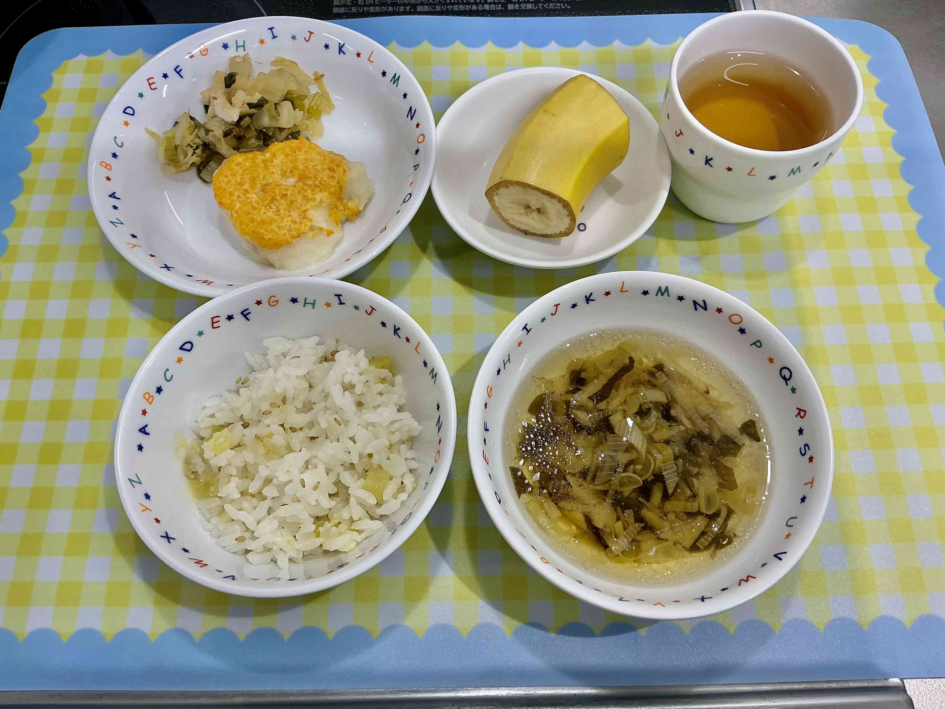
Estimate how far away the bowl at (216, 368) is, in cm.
28.9
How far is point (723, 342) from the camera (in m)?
0.263
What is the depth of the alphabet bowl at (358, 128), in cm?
34.4
